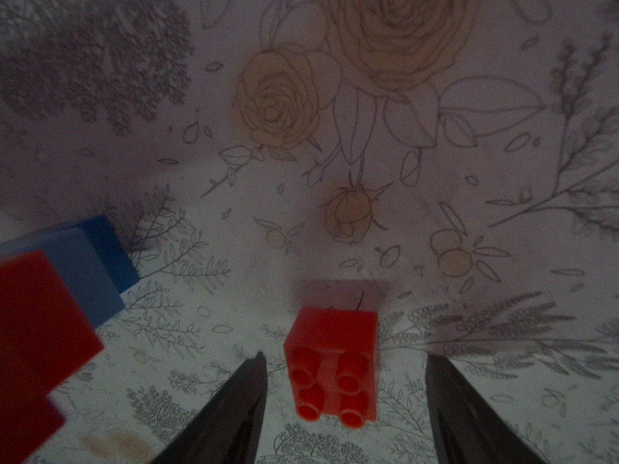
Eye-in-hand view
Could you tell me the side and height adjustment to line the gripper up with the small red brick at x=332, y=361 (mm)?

Left by 9 mm, up by 11 mm.

